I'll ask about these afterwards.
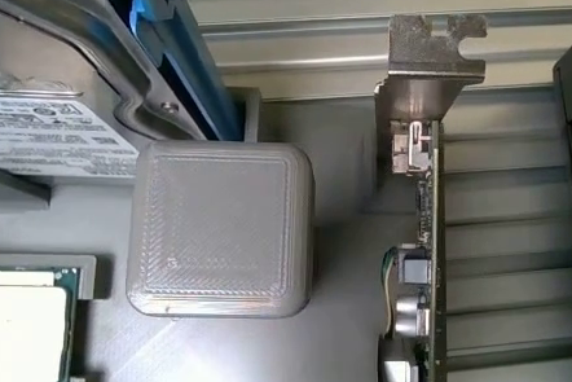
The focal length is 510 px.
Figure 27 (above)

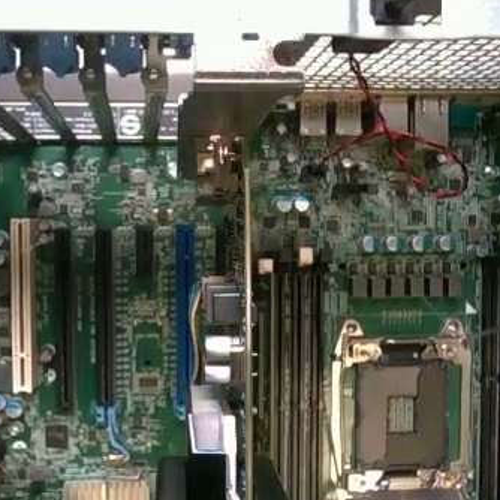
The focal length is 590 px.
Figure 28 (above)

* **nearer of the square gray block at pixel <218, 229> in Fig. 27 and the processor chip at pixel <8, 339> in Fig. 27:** the square gray block
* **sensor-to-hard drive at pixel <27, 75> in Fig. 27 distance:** 10.8 centimeters
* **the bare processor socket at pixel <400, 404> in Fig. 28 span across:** 4.8 centimeters
